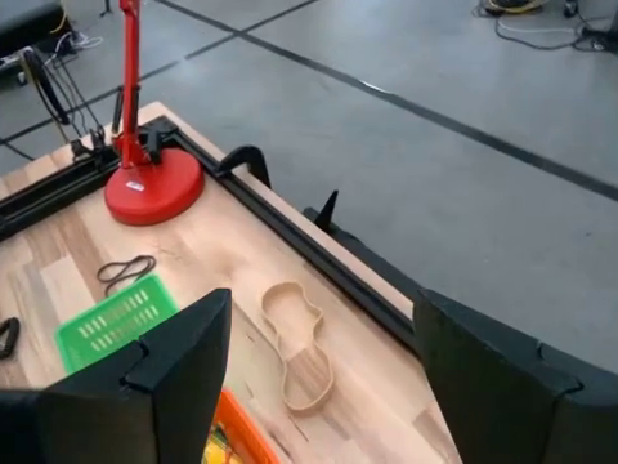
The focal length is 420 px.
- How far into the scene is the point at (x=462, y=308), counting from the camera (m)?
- 0.09 metres.
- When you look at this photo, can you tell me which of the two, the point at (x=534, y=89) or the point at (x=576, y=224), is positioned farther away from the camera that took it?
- The point at (x=534, y=89).
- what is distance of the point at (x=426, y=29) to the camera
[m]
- 2.89 metres.
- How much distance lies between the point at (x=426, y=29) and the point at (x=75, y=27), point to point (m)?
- 3.08 metres.
